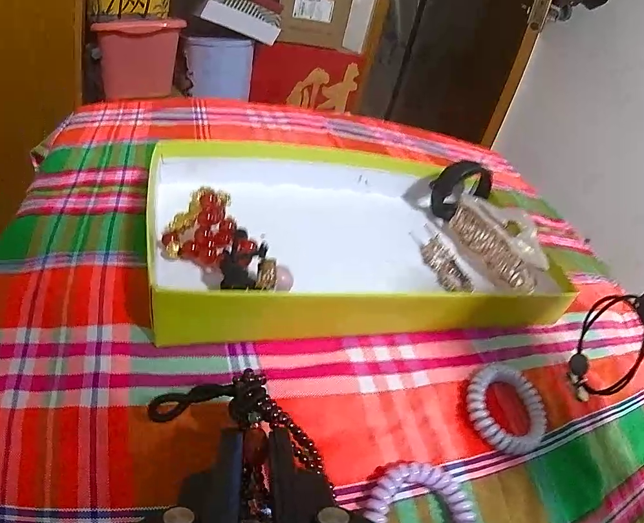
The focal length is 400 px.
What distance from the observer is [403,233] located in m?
0.288

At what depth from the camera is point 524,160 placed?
186.7cm

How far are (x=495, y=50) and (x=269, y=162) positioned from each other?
6.725 ft

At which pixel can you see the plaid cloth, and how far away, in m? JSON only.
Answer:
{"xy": [425, 375], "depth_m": 0.192}

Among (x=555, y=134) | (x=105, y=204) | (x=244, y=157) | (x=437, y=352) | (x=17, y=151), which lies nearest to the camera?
(x=437, y=352)

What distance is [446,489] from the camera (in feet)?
0.459

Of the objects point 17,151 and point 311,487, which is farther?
point 17,151

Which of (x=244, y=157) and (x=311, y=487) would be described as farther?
(x=244, y=157)

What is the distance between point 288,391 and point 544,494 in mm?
144

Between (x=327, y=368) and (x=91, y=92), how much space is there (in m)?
0.828

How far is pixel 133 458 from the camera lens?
120 mm

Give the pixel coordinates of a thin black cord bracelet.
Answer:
(606,350)

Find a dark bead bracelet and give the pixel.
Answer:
(263,395)

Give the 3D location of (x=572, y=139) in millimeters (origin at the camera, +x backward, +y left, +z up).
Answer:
(-1590, -1222, 638)

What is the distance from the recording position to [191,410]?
0.467 ft

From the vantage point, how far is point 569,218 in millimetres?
1686

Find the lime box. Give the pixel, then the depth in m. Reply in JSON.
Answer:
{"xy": [360, 311], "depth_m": 0.182}

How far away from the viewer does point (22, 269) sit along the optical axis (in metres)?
0.170

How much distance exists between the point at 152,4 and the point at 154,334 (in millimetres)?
914

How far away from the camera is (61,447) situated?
4.42 inches

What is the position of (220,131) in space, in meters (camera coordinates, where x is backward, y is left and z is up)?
(-0.357, 0.092, 0.126)
